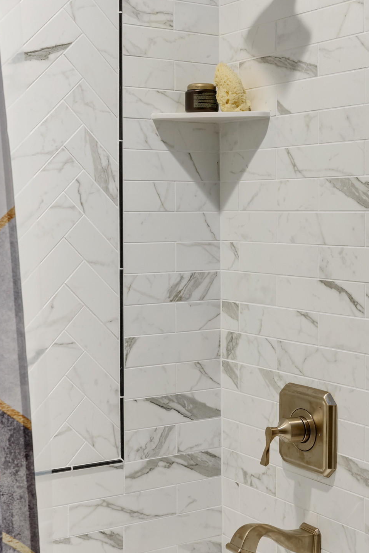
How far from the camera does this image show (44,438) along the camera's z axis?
928 mm

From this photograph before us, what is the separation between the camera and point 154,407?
2.01m

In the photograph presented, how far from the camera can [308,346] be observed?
1.82 metres

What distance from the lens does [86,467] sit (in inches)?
75.1

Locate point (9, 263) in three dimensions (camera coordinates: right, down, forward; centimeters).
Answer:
(-21, -2, 88)

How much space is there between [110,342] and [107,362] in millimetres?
54

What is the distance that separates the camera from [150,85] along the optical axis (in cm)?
195

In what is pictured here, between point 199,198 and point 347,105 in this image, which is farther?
point 199,198

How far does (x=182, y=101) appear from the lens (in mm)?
2015

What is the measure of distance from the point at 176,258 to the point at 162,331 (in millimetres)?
207

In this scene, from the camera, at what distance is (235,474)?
2101 mm

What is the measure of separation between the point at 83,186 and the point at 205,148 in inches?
16.1

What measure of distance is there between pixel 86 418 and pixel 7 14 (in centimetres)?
123

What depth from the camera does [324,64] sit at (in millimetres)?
1719

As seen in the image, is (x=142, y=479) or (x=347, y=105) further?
(x=142, y=479)

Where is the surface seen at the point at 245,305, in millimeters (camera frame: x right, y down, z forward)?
(170, 79, 2032)

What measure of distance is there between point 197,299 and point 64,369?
440 mm

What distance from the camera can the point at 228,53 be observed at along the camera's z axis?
2046mm

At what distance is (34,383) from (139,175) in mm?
1124

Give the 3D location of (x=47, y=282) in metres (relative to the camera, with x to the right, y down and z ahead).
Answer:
(-0.31, 0.01, 1.63)
